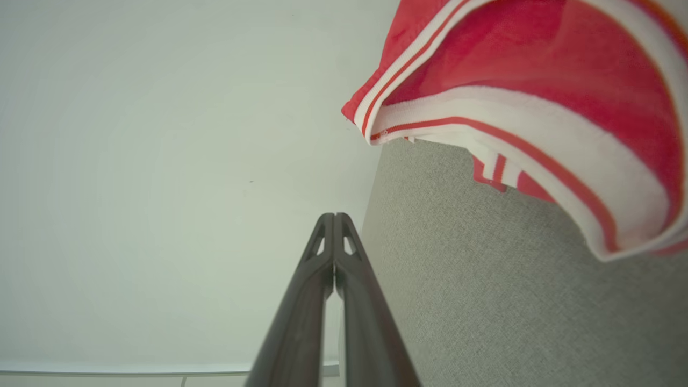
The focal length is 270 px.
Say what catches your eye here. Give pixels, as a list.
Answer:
- garment (538, 80)

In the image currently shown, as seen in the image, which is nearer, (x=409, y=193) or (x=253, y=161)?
(x=409, y=193)

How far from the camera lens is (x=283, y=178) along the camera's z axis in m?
0.596

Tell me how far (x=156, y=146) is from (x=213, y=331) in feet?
1.815

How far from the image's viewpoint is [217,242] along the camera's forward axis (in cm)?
63.0

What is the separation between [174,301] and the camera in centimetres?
69.1

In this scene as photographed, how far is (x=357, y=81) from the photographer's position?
51.3 centimetres

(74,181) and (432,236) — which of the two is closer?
(432,236)

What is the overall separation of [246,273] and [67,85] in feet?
1.709

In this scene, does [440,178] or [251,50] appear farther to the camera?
[251,50]

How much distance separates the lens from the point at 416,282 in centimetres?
26.5

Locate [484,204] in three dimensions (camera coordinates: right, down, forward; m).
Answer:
(0.093, 0.009, 0.176)

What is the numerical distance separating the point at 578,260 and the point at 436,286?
0.126 meters

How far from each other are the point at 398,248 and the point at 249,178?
1.281 feet

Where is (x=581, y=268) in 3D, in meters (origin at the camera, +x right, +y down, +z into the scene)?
(0.105, 0.034, 0.114)

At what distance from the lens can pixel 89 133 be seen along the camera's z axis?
19.18 inches

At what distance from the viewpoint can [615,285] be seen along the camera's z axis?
0.101 meters

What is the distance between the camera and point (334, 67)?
498 mm
